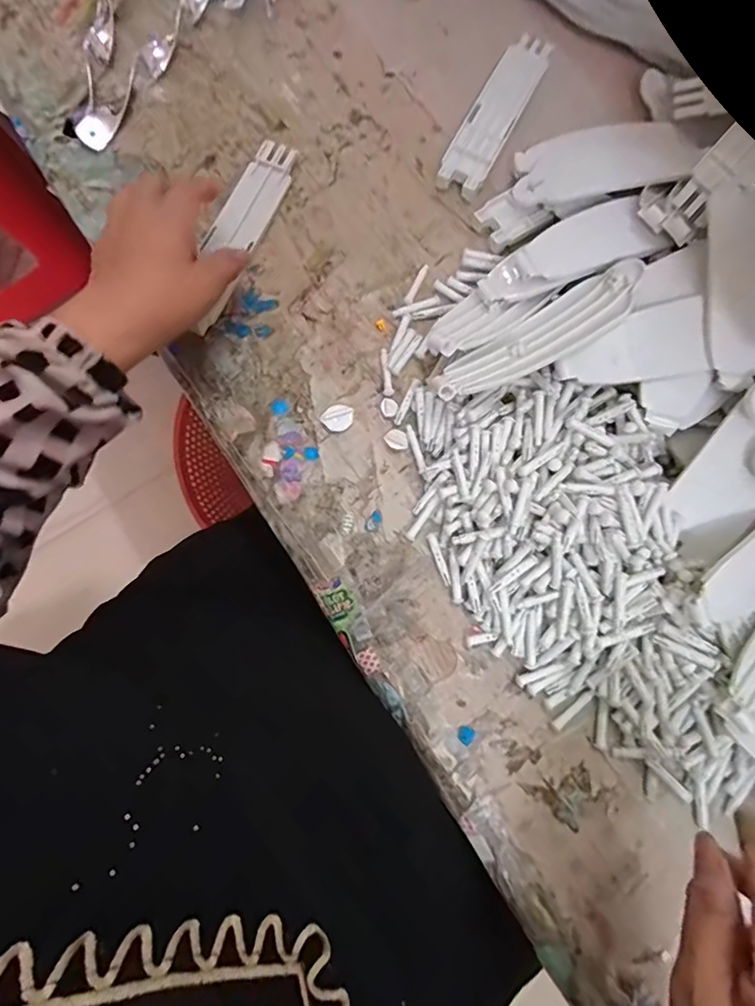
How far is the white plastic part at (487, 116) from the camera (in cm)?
42.3
